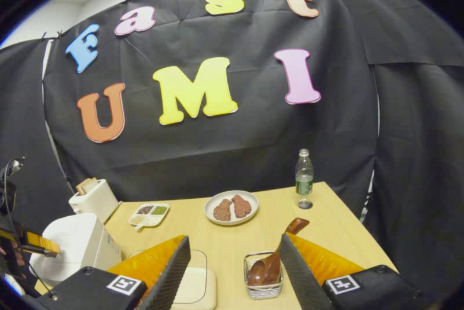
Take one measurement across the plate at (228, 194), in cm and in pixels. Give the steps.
Actual size ≈ 19.8 cm
Edges: (204, 209), (258, 206)
Size in pixels = √((258 − 204)² + (209 − 206)²) = 54 px
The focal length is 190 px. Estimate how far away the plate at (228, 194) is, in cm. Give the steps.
Depth = focal length × actual size ÷ size in pixels = 190 × 19.8 ÷ 54 = 69.7 cm
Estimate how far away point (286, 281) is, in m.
0.331
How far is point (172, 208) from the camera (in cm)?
72.5
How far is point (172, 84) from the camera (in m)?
0.740
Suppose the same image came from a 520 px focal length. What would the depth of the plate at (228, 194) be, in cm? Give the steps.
Depth = focal length × actual size ÷ size in pixels = 520 × 19.8 ÷ 54 = 190.7 cm
